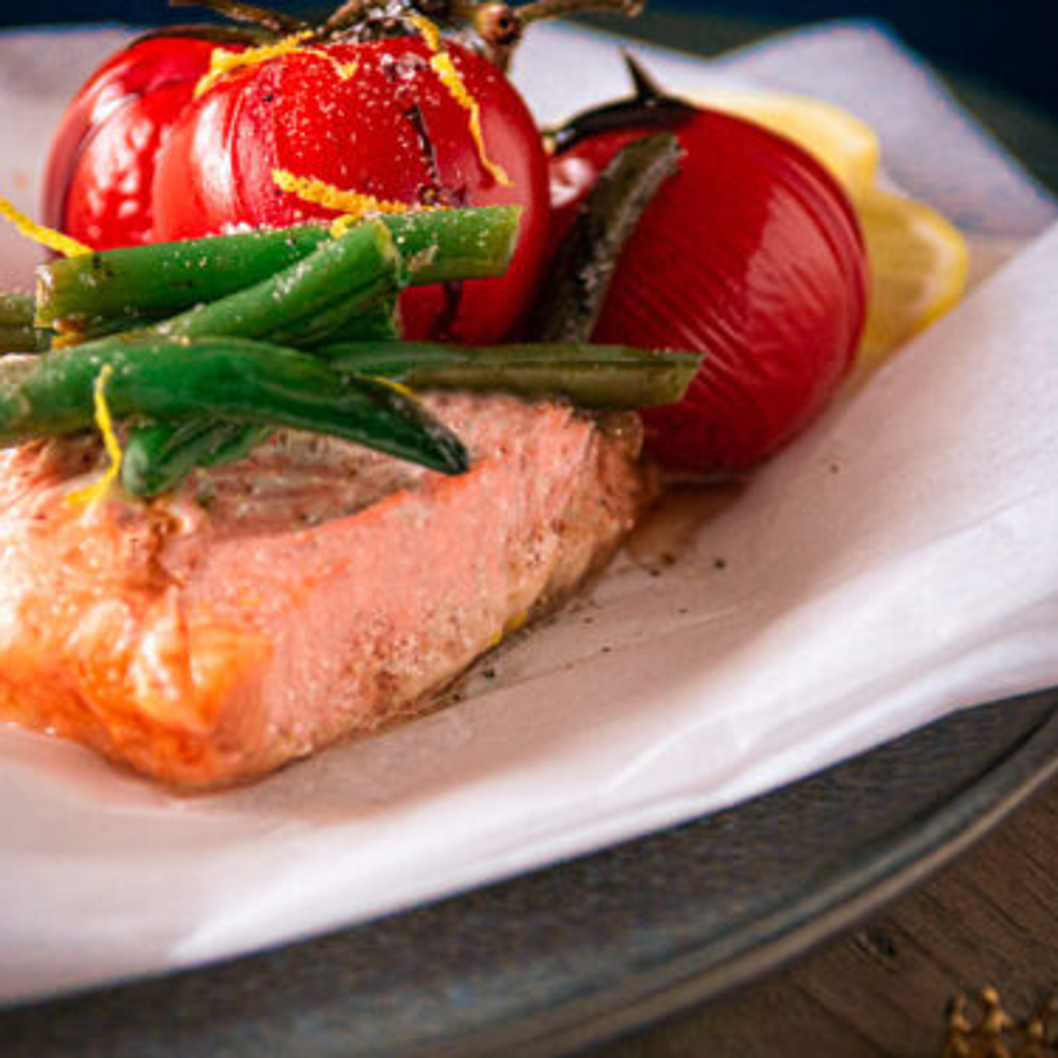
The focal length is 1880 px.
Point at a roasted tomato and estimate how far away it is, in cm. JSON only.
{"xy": [365, 159], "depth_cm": 24.1}
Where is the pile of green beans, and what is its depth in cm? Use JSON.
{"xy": [260, 342], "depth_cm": 21.5}
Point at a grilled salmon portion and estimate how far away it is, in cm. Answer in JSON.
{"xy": [213, 576], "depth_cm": 21.7}
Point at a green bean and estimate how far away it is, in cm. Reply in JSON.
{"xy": [190, 396], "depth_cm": 21.1}
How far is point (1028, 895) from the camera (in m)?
0.227
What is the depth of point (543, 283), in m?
0.272
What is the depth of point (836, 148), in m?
0.342
